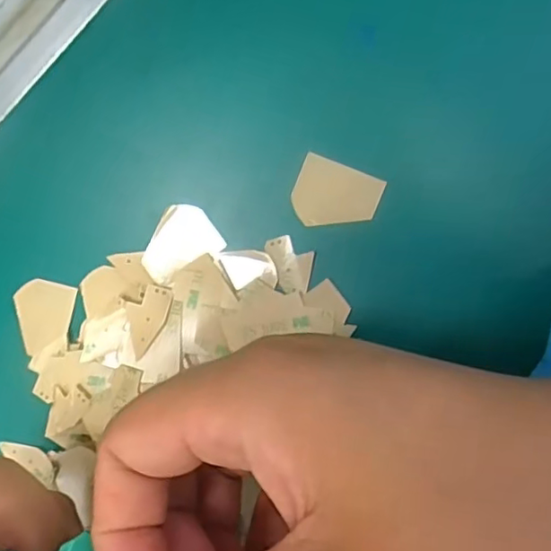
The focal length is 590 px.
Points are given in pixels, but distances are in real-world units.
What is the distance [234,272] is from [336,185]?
1.87 inches

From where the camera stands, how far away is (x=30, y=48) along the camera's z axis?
0.22 meters

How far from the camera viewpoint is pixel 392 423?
0.11 meters

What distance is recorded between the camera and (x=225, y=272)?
213 mm

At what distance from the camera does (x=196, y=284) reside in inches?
8.35

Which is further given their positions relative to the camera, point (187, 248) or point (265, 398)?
point (187, 248)

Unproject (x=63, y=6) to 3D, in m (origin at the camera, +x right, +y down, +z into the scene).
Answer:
(-0.079, -0.100, 0.219)

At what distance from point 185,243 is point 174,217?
1.0 cm

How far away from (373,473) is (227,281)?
11.6 centimetres

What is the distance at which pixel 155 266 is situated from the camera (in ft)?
0.70

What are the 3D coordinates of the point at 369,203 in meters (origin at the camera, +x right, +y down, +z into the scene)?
(0.033, -0.025, 0.206)

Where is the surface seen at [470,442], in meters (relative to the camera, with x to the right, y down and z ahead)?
(0.035, 0.030, 0.106)

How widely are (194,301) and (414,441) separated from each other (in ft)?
0.39

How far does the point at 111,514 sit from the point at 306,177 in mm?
125

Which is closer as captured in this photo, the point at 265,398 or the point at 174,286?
the point at 265,398

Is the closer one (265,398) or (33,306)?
(265,398)

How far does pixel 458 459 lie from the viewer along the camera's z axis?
0.10m

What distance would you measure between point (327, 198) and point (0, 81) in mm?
132

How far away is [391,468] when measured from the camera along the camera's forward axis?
0.350 ft

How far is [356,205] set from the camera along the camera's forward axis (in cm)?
20.6

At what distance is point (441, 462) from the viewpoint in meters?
0.10
